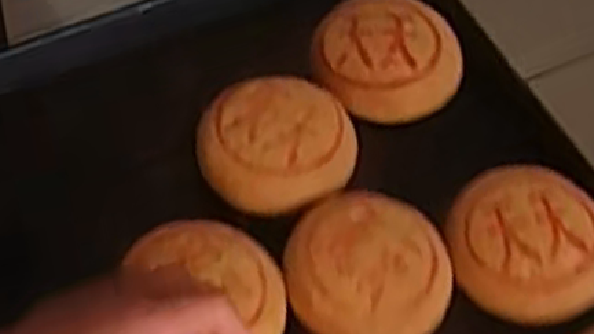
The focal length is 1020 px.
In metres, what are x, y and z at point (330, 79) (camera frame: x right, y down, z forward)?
(0.022, -0.058, 0.684)

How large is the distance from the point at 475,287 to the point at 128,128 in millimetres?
284

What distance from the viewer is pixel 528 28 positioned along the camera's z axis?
1773 mm

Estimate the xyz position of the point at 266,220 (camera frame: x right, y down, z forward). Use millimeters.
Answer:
(-20, 35, 659)

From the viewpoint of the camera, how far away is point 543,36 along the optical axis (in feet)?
5.78

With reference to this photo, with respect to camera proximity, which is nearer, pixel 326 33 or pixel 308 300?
pixel 308 300

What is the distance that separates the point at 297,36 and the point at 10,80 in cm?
20.5

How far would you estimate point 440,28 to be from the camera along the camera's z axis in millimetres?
705

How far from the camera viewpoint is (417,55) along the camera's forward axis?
2.276 ft

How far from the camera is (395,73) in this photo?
68.4 centimetres

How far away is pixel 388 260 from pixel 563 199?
11.8cm

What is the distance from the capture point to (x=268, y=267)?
0.60m

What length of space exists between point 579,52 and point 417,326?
1.25 metres

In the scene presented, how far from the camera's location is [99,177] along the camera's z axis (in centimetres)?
76.0

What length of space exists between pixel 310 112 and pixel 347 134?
2.8cm

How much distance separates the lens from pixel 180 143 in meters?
0.76

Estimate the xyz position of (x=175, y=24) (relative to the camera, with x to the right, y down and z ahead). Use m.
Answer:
(-0.087, -0.101, 0.730)

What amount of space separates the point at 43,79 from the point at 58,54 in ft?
0.07

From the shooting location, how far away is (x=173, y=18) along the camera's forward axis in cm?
72.7
